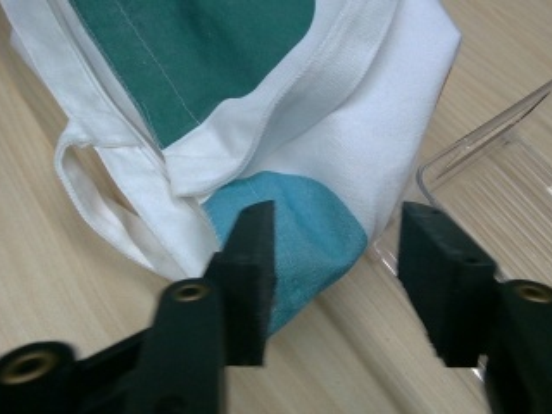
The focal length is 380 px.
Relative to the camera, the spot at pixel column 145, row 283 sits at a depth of 19 cm.
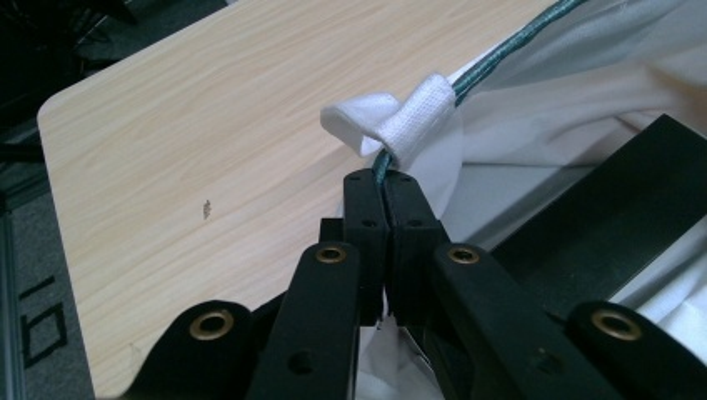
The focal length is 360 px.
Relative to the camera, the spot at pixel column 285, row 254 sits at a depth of 25 cm.
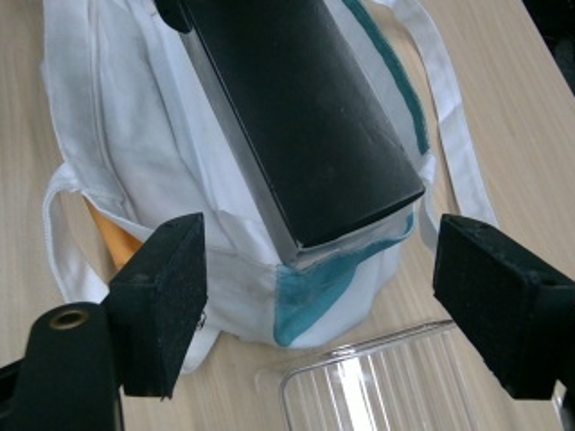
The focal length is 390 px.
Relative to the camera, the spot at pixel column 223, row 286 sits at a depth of 19 cm.
